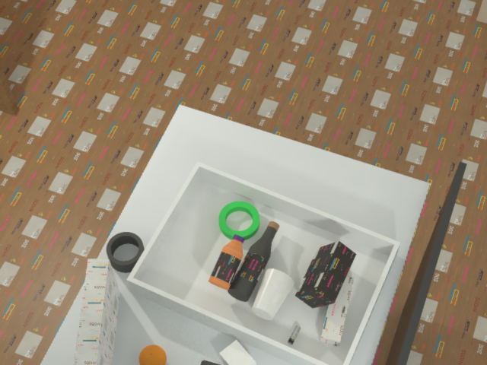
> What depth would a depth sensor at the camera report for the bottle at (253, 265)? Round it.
2.2 m
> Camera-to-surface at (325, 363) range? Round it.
2.0 m
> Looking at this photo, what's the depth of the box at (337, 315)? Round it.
2.1 m
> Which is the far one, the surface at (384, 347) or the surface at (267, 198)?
the surface at (384, 347)
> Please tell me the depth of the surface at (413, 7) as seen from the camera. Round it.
3.9 m
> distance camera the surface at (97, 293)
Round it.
2.0 m
